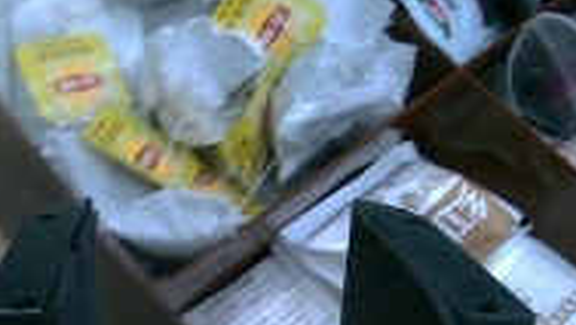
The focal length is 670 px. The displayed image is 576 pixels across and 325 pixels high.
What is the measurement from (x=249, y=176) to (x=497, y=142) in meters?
0.08

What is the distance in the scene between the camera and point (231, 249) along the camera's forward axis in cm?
16.3

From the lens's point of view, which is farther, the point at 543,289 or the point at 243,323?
the point at 543,289

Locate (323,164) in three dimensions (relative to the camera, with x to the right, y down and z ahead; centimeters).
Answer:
(1.0, 0.1, 20.8)

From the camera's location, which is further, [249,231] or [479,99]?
[479,99]

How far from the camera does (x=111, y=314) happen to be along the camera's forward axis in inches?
6.05

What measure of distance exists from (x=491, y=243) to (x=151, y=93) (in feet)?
0.35

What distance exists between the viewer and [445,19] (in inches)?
9.11

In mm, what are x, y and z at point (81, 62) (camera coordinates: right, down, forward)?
(-61, -30, 191)

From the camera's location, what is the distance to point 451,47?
0.744ft

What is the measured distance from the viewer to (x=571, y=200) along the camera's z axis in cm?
21.4

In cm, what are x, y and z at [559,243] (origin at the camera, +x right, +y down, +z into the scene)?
(8.1, 2.6, 22.2)

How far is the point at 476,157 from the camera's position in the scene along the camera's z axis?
0.23 metres

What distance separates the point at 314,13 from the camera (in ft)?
0.70

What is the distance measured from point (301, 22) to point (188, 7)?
38 mm

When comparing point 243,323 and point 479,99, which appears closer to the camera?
point 243,323

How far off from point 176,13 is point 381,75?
2.69 inches

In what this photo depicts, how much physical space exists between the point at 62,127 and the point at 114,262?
0.188 ft

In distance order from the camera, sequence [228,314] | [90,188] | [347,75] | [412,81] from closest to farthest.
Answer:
1. [90,188]
2. [228,314]
3. [347,75]
4. [412,81]

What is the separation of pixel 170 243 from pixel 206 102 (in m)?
0.04

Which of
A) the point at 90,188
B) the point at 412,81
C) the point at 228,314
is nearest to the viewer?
the point at 90,188

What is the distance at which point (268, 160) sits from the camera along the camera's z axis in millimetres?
193

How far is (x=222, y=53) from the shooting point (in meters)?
0.19
